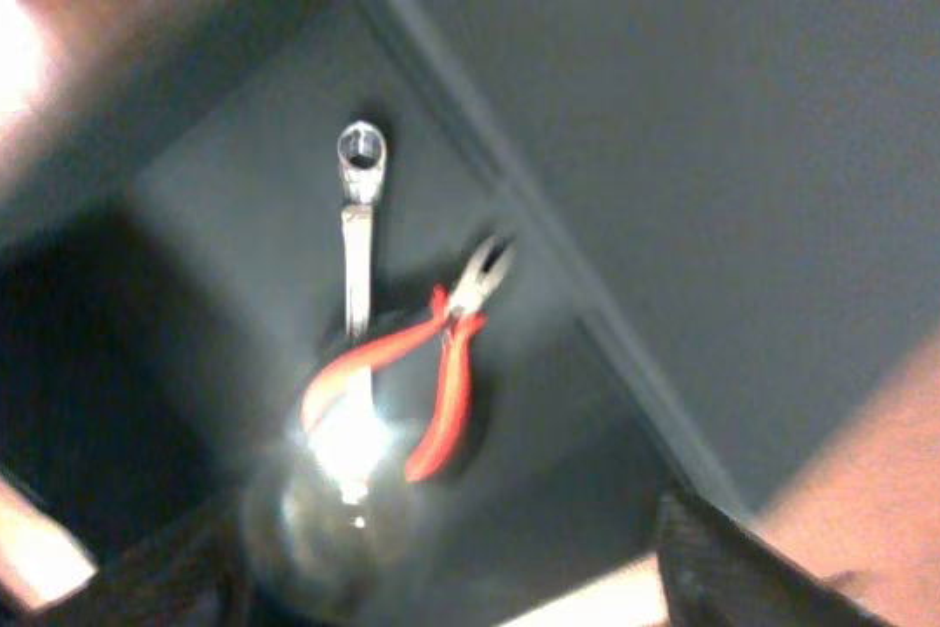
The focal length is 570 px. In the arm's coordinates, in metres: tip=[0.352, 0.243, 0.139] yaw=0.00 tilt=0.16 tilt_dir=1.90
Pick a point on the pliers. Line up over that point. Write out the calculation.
Pliers: pixel (455, 319)
Going straight down, the gripper lands at: (475, 306)
Offset right in the image: about -0.008 m
Offset up in the image: about -0.006 m
Image right, in the arm's axes = (cos(yaw), sin(yaw)) = (cos(0.00), sin(0.00)) = (1.000, 0.000)
Image up, in the arm's axes = (-sin(yaw), cos(yaw)) = (0.000, 1.000)
Move = offset right * image right + offset up * image up = -0.008 * (1.000, 0.000) + (-0.006) * (0.000, 1.000) = (-0.008, -0.006) m
Goal = tip + move = (0.352, 0.243) + (-0.008, -0.006) = (0.344, 0.237) m
Length of the move = sqrt((-0.008)^2 + (-0.006)^2) = 0.010 m
Lined up before the move (within 0.02 m)? 0.010 < 0.02, so yes
